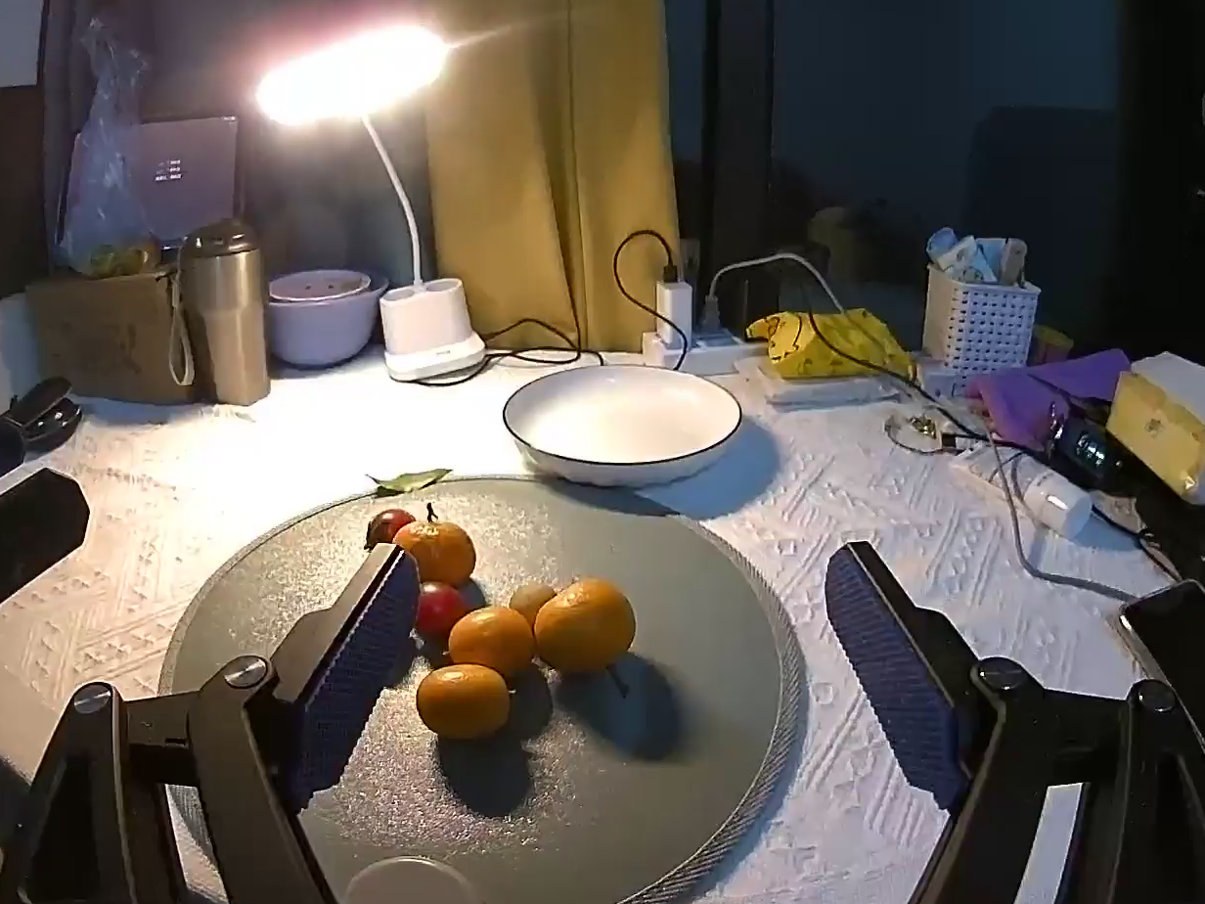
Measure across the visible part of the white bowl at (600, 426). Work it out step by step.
Physical size ~ 17.2 cm
Edge pixels: (506, 426), (738, 426)
Size in the image = 738 - 506 = 232 px
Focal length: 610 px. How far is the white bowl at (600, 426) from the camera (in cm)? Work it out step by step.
Depth = focal length * physical size / size in the image = 610 * 17.2 / 232 = 45.2 cm
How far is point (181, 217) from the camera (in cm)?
53.6
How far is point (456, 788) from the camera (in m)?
0.185
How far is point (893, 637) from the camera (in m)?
0.082
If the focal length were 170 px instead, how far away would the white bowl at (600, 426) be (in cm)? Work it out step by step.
Depth = focal length * physical size / size in the image = 170 * 17.2 / 232 = 12.6 cm
